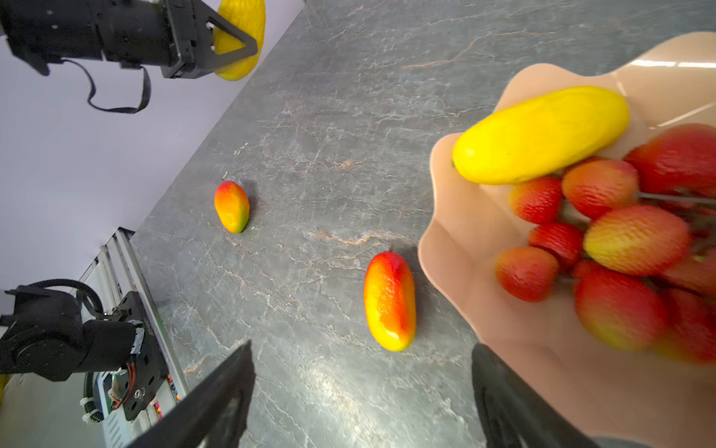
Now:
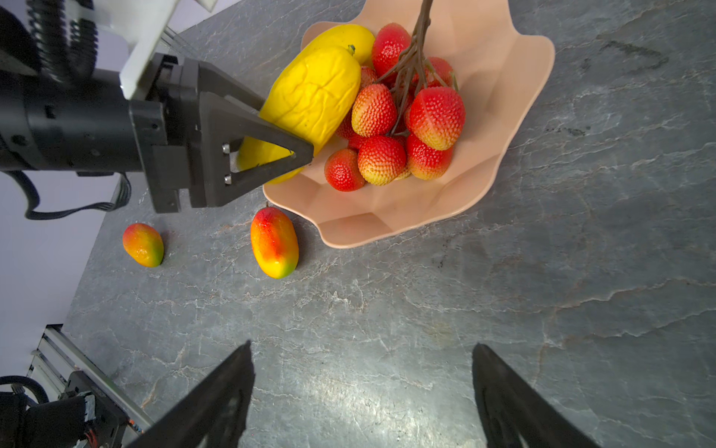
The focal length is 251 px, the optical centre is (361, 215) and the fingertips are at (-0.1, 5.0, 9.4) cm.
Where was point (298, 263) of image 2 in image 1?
[412, 341]
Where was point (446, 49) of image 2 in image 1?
out of view
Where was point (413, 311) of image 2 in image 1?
out of view
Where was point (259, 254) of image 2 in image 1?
[375, 314]
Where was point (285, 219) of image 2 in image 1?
[409, 274]
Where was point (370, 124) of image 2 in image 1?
[635, 265]
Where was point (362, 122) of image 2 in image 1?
[621, 256]
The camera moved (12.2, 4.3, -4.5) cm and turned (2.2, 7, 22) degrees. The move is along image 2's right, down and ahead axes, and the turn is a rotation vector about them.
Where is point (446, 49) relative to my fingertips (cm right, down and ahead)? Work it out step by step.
Same point in image 1: out of view, so can't triangulate
Depth by eye ≈ 24.0 cm
Right of the camera ≈ 8.1 cm
Down from the camera ≈ -14.9 cm
Offset = (right, down, depth) - fingertips = (8.1, -14.9, 24.0) - (-0.1, 5.0, 9.4) = (8.2, -19.9, 14.6) cm
Is that point where the fingertips would close? no
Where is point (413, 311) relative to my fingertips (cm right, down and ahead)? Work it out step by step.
Same point in image 1: out of view, so can't triangulate
Depth by eye ≈ 21.6 cm
Right of the camera ≈ 4.5 cm
Down from the camera ≈ 7.7 cm
Offset = (right, down, depth) - fingertips = (4.5, 7.7, 21.6) - (-0.1, 5.0, 9.4) = (4.6, 2.7, 12.2) cm
Is that point where the fingertips would close? no
